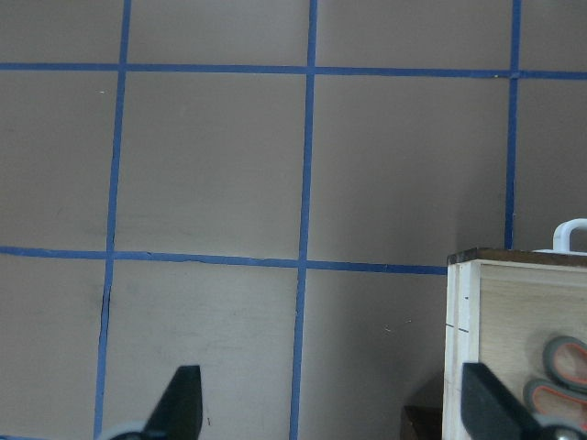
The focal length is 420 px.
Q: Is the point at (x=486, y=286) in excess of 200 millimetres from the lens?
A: Yes.
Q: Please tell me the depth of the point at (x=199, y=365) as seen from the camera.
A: 517 millimetres.
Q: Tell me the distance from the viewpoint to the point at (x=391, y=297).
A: 505 millimetres.
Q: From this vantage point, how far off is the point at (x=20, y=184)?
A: 545 millimetres.
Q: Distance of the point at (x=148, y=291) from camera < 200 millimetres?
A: No.
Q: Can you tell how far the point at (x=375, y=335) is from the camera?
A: 504 millimetres.
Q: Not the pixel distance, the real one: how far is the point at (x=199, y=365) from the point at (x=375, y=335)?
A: 216 millimetres.
